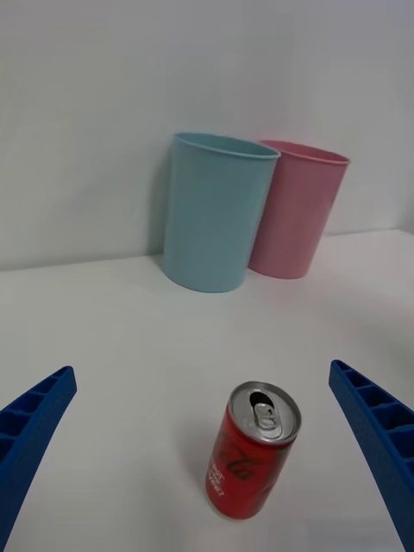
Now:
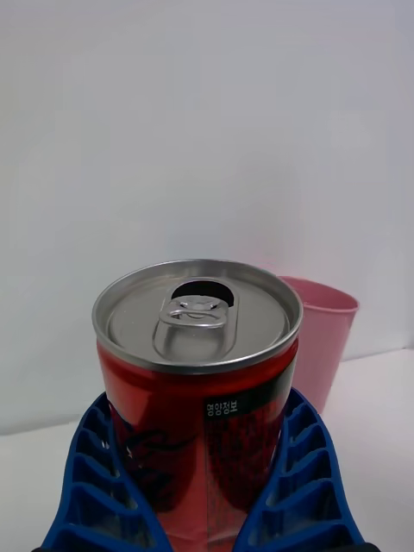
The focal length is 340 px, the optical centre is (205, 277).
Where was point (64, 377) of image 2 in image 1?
[89, 221]
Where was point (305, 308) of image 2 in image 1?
[300, 158]
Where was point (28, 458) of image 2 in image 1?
[68, 280]
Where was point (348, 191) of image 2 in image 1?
[352, 53]
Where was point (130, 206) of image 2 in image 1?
[141, 53]
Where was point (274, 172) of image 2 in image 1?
[280, 25]
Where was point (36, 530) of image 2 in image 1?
[84, 317]
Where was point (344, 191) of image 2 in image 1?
[349, 52]
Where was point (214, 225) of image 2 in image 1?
[220, 80]
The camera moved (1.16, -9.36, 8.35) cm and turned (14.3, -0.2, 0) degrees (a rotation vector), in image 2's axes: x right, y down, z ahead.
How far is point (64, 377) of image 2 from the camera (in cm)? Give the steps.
In image 1: (89, 221)
Lens distortion: small
Corrected for the turn = (89, 221) rotated by (-14.3, 0.2, 0) degrees = (91, 306)
Parallax in y = 306 − 377 = -71 px
Pixels from centre = 306 − 277 = 29 px
Depth = (focal length × move down − pixels from centre × move ahead) ÷ parallax = (340 × (-9.36) − 29 × 8.35) ÷ (-71) = (-3182.4 − 242.15) ÷ (-71) = -3424.55 ÷ (-71) = 48.2 cm
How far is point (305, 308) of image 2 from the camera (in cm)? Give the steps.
In image 1: (300, 158)
Lens distortion: small
Corrected for the turn = (300, 158) rotated by (-14.3, 0.2, 0) degrees = (296, 247)
Parallax in y = 247 − 308 = -61 px
Pixels from centre = 247 − 277 = -30 px
Depth = (focal length × move down − pixels from centre × move ahead) ÷ parallax = (340 × (-9.36) − (-30) × 8.35) ÷ (-61) = (-3182.4 − (-250.5)) ÷ (-61) = -2931.9 ÷ (-61) = 48.1 cm
